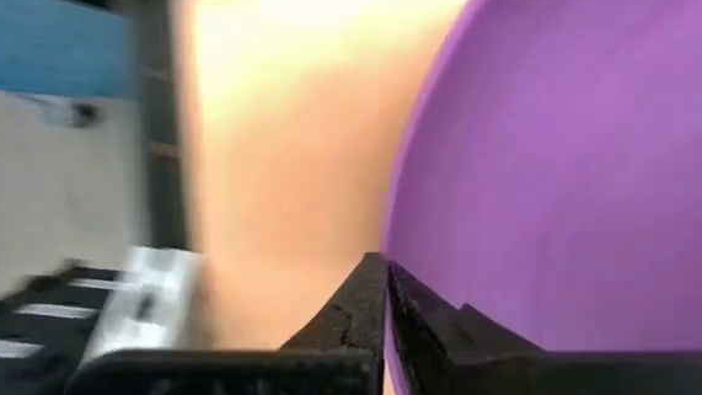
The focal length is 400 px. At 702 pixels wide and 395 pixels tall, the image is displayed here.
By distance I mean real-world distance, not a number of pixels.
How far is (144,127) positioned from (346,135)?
0.067 m

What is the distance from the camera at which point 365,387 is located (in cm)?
3.7

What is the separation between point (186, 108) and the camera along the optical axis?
0.406 feet

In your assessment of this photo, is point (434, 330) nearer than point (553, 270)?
Yes

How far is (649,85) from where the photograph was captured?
100 mm

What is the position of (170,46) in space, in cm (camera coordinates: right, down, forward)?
(-5.5, -4.6, 11.9)

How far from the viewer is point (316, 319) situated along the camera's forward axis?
70mm

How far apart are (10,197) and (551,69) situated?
119.3 cm

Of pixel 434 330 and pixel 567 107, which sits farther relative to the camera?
pixel 567 107

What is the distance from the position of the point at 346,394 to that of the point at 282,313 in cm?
10.3

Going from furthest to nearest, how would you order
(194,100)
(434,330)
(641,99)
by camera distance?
(194,100) > (641,99) > (434,330)

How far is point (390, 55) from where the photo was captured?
0.112 meters

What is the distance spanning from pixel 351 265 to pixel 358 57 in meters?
0.063

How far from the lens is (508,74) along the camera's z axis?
0.101m

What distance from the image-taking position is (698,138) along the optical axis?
0.337ft

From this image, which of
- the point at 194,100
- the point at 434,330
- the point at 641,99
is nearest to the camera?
the point at 434,330

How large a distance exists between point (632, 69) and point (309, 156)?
0.088 metres

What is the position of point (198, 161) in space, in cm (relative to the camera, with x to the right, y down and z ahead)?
(-4.9, -1.1, 12.7)

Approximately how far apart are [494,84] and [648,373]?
8.0cm

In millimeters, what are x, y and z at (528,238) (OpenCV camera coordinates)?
(50, 12, 114)

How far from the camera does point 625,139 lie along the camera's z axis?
10.5 cm

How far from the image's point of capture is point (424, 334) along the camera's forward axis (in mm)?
69

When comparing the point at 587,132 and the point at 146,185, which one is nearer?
the point at 587,132
